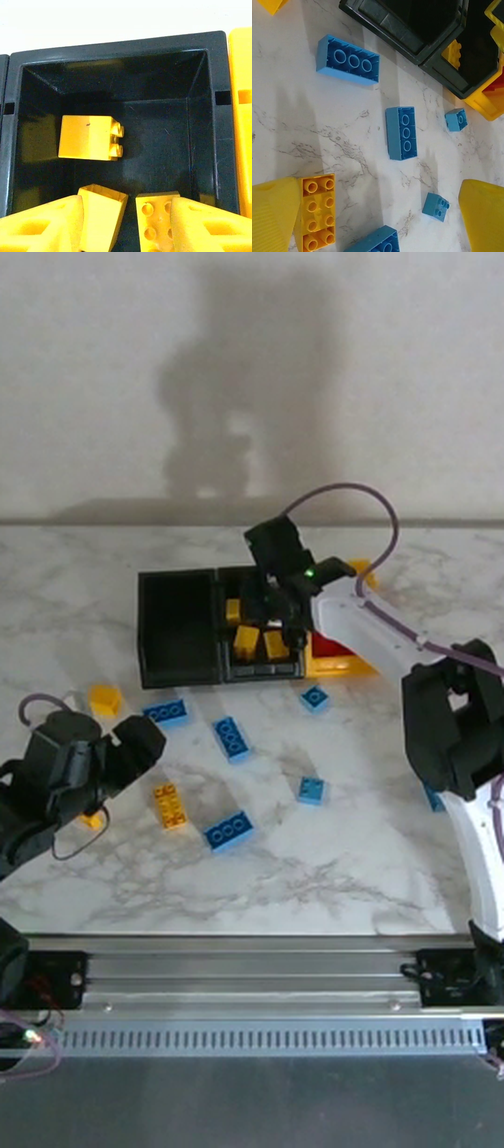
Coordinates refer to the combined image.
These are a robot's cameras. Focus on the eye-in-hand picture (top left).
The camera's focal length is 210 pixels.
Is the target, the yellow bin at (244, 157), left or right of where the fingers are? right
